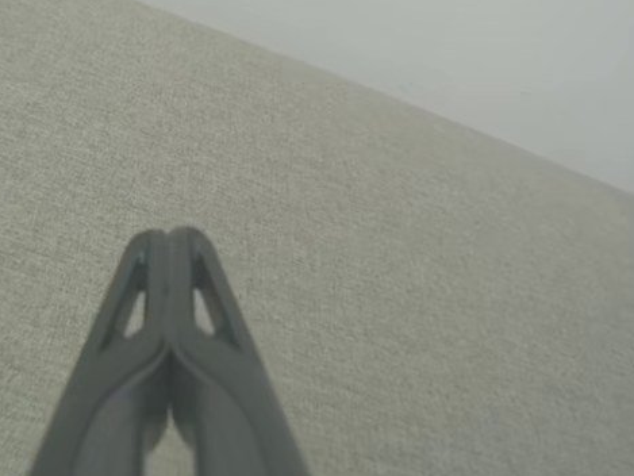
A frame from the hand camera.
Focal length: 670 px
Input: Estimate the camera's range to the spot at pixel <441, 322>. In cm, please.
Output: Roughly 29.0 centimetres from the viewpoint.
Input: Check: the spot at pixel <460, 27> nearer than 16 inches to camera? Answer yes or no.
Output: No.
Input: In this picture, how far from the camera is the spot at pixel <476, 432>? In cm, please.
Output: About 25.6 centimetres from the camera.
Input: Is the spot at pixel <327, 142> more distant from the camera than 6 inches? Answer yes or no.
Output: Yes.
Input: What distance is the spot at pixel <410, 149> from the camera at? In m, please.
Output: About 0.407 metres from the camera.
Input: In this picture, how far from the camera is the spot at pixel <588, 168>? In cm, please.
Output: It's about 77.0 centimetres away.
